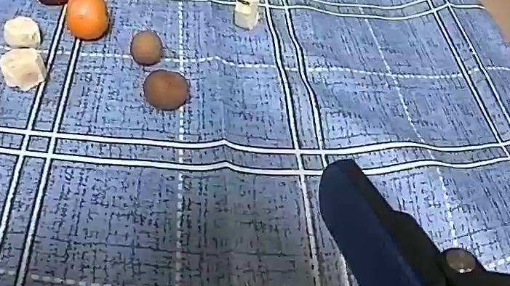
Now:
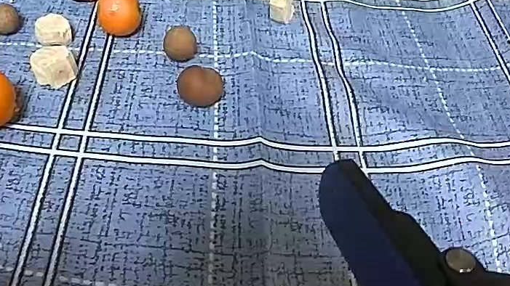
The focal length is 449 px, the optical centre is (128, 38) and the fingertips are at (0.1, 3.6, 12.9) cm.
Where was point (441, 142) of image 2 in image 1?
[402, 146]
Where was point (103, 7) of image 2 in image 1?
[71, 11]
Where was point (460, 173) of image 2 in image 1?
[421, 175]
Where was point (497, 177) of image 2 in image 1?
[457, 180]
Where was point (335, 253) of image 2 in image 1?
[298, 252]
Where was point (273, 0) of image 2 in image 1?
[238, 6]
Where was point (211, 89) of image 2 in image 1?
[177, 93]
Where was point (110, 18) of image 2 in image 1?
[78, 22]
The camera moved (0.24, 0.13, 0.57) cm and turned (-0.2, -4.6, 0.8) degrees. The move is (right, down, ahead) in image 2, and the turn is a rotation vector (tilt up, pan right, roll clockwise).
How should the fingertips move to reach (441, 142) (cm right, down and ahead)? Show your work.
Match in image 1: (402, 146)
Lens distortion: too large to triangulate
Estimated depth ~ 19.2 cm
Right of the camera ~ 16.7 cm
Down from the camera ~ 5.6 cm
From the fingertips = (right, down, depth) - fingertips = (16.7, 5.6, 19.2) - (0.1, 3.6, 12.9) = (16.6, 2.0, 6.3) cm
Between the fingers? no
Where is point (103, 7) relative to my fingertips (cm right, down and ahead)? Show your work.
Match in image 1: (71, 11)
Lens distortion: small
Corrected for the turn = (71, 11) rotated by (0.2, 4.6, -0.8) degrees = (107, 10)
Parallax in x = 107 - 103 = 4 px, too small to triangulate
Estimated depth ~ 27.9 cm
Right of the camera = (x - centre x) * depth / focal length = (103 - 128) * 27.9 / 449 = -1.6 cm
Down from the camera = (y - centre y) * depth / focal length = (7 - 38) * 27.9 / 449 = -1.9 cm
From the fingertips = (right, down, depth) - fingertips = (-1.6, -1.9, 27.9) - (0.1, 3.6, 12.9) = (-1.7, -5.5, 15.0) cm
Between the fingers? no
